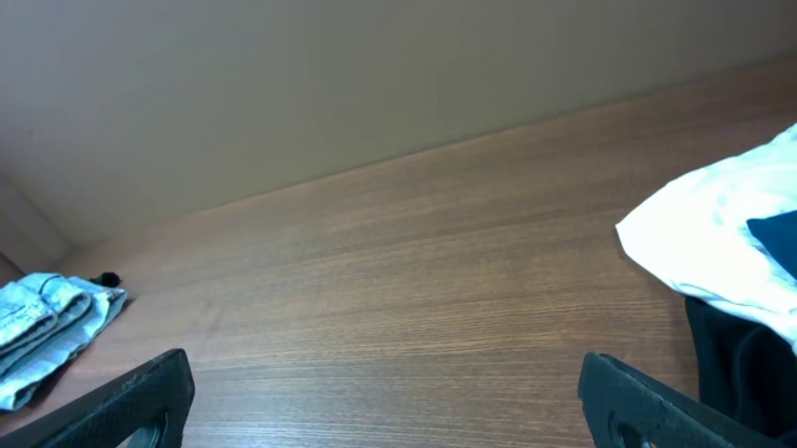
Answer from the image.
Prompt: Would a move to the left bring the gripper in line with the white garment at <688, 240>? True or false?
Response: False

Prompt: does the navy garment at <745, 355> fall within 40 cm of gripper tips
True or false?
Response: True

